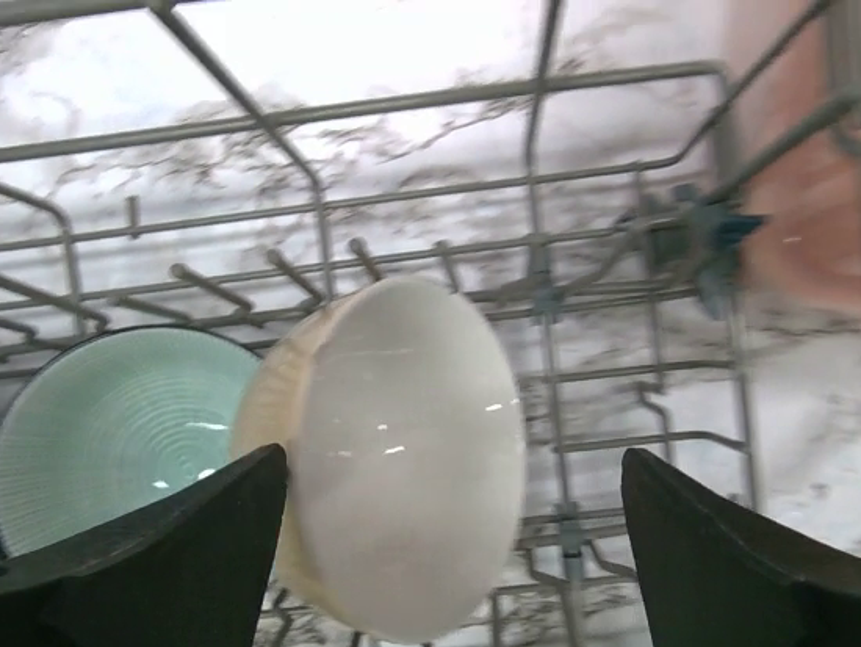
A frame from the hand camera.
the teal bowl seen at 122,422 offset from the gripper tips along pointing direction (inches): 2.5
